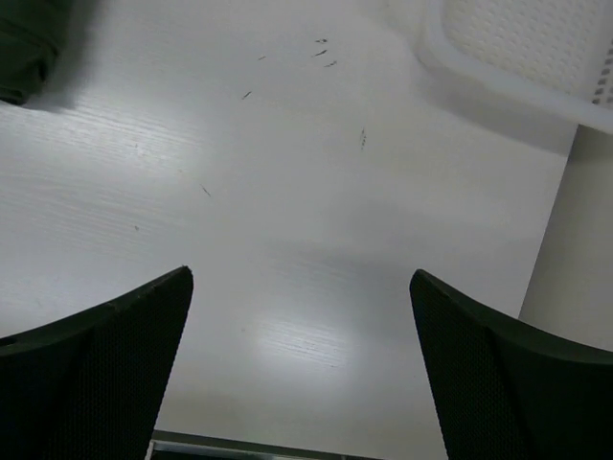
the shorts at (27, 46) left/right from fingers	left 210 millimetres
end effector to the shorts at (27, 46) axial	196 millimetres
